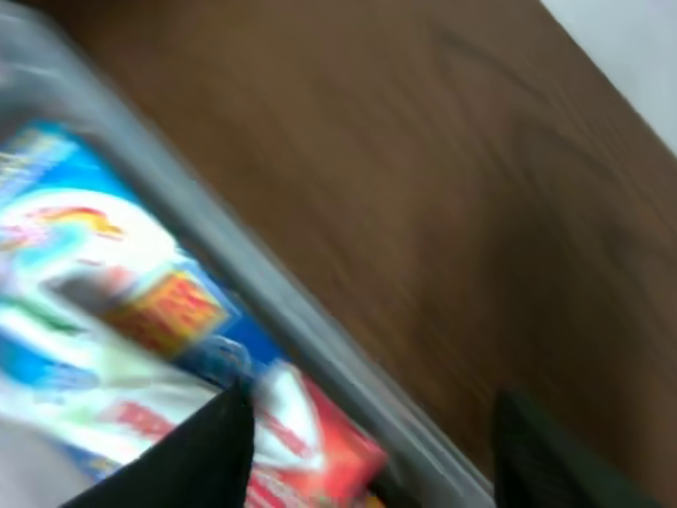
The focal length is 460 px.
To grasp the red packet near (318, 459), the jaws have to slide left.
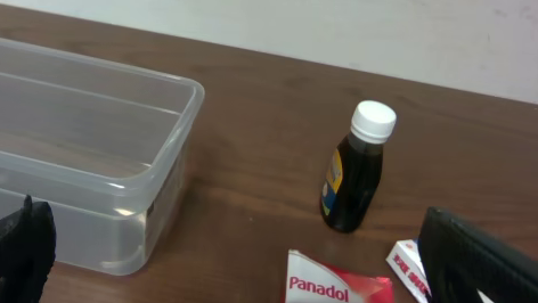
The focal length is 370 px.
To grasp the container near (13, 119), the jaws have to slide left.
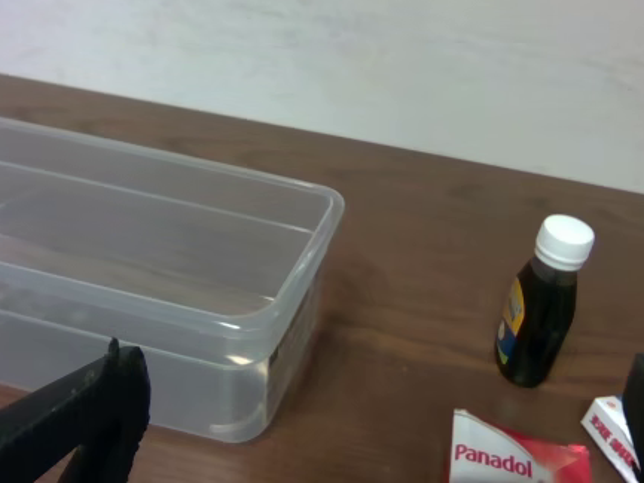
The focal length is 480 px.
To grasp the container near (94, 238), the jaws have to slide left.
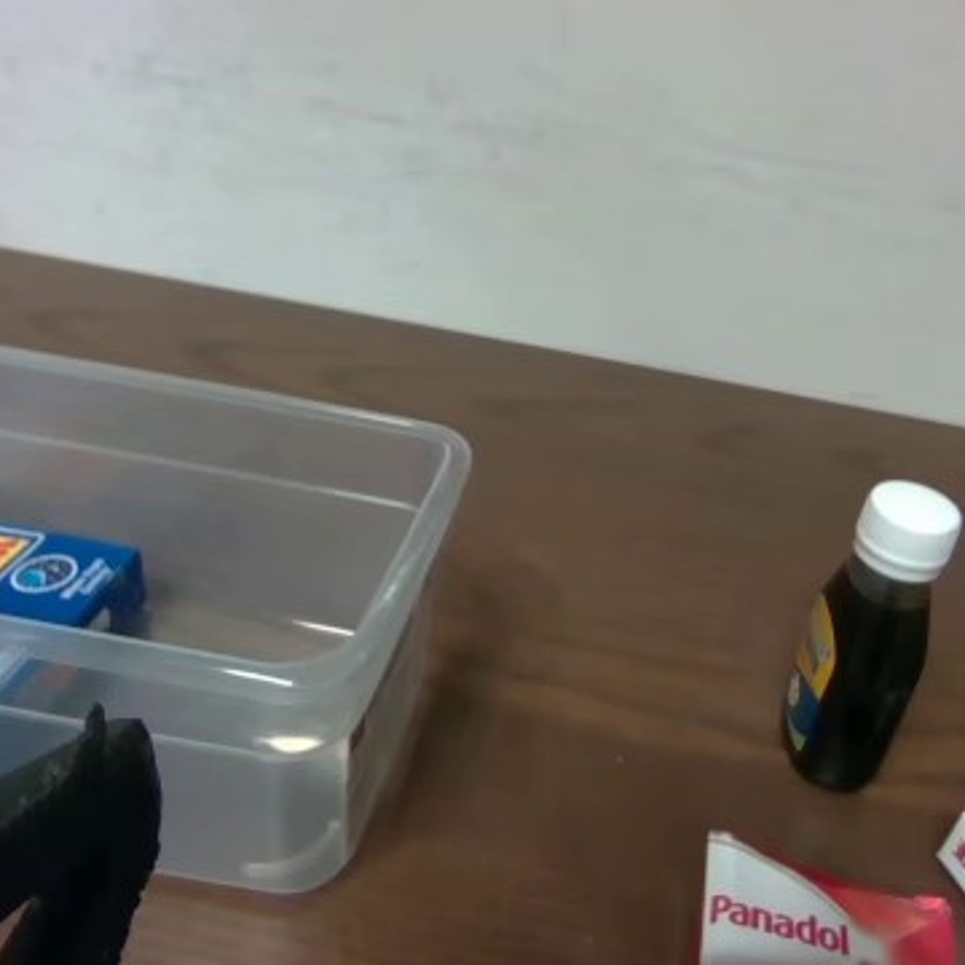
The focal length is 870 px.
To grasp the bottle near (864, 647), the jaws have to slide right.
